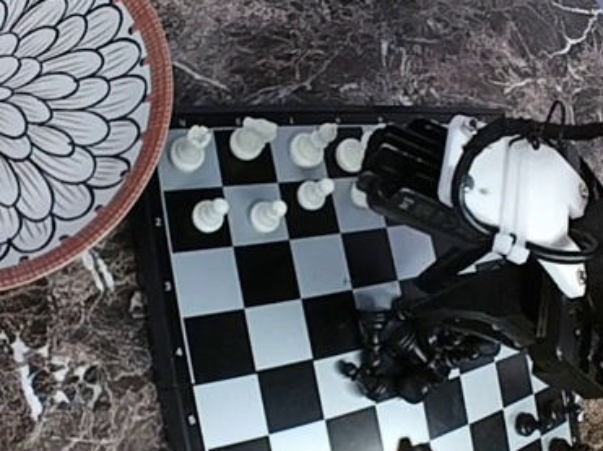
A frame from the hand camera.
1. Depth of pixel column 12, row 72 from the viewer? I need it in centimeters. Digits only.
25.4
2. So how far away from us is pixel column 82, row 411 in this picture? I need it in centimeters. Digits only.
24.2
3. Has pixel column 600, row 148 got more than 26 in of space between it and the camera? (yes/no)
No
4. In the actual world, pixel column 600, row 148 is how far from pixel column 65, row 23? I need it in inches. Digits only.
18.5
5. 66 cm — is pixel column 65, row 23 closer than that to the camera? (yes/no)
Yes
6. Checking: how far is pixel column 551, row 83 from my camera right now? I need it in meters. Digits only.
0.472
